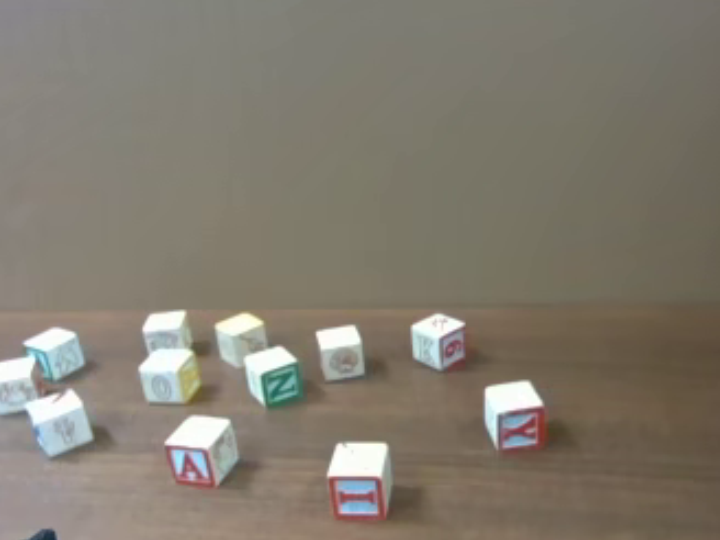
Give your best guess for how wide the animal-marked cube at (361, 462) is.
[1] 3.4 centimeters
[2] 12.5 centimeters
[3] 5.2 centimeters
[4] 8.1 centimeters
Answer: [1] 3.4 centimeters
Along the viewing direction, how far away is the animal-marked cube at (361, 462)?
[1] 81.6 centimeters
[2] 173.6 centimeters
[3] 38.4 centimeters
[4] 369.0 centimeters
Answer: [3] 38.4 centimeters
